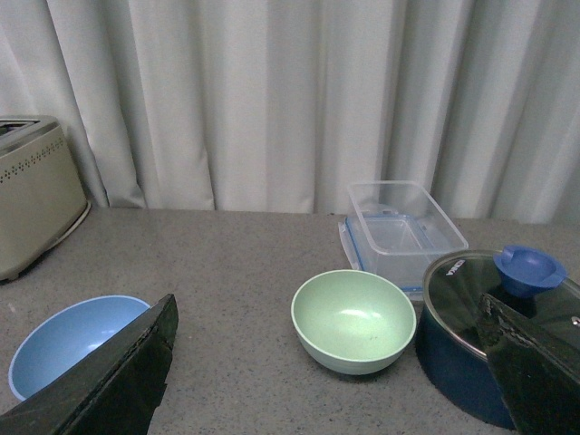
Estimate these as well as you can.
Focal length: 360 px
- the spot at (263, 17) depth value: 51.3 centimetres
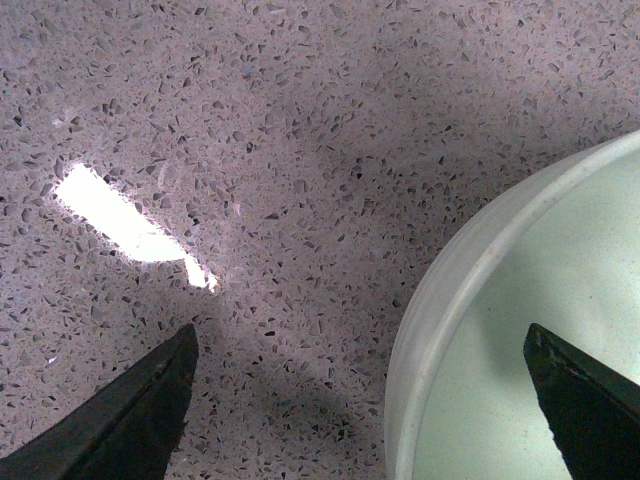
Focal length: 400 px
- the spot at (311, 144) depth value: 11.3 centimetres
